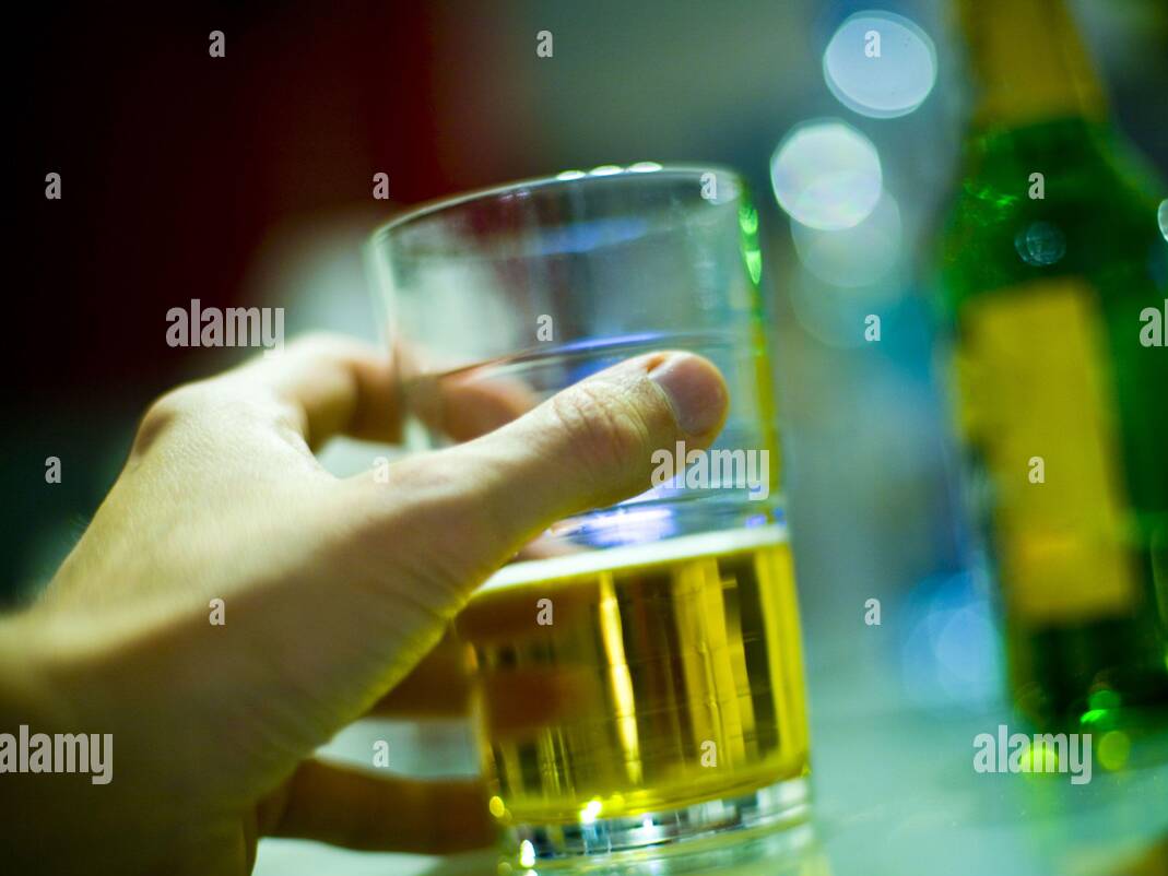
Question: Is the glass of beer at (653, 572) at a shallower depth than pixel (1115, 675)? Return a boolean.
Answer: True

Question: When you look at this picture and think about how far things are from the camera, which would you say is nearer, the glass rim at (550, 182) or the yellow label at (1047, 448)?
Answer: The glass rim

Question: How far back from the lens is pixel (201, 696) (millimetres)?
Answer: 335 millimetres

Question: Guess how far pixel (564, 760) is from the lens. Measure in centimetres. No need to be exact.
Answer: 35 centimetres

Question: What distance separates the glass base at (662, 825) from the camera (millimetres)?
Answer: 347 millimetres

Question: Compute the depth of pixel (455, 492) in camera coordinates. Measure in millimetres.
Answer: 332 millimetres

